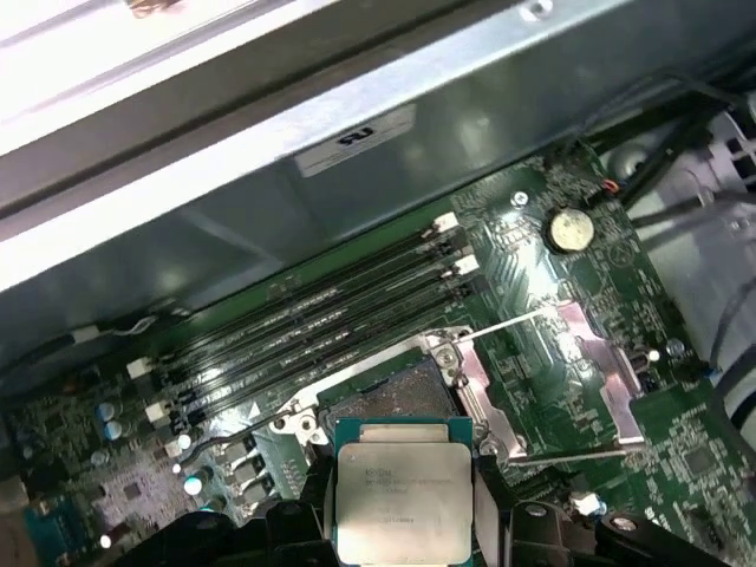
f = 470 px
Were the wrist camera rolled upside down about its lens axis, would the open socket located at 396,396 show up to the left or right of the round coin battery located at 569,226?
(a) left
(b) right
b
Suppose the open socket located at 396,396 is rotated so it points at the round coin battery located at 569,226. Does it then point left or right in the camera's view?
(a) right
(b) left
a
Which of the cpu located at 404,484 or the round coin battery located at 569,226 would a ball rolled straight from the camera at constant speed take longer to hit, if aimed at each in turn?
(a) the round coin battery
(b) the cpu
a
